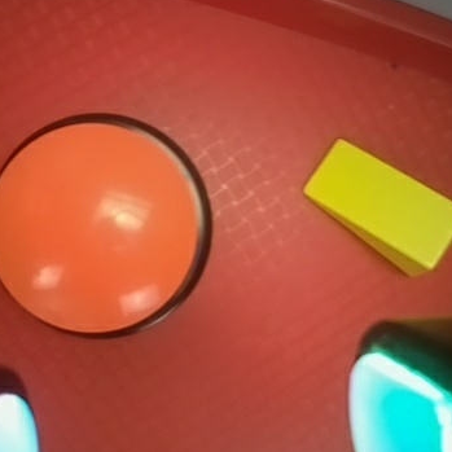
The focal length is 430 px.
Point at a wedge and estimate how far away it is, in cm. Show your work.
Location: (389, 203)
Edge pixels: (320, 164), (447, 249)
Apparent span = sqrt((447 - 320)**2 + (249 - 164)**2) = 153 px
Real span ~ 6.3 cm
Distance = focal length * real span / apparent span = 430 * 6.3 / 153 = 17.7 cm
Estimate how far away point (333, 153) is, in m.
0.184
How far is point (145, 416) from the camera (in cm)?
18.2
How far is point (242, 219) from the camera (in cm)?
18.5
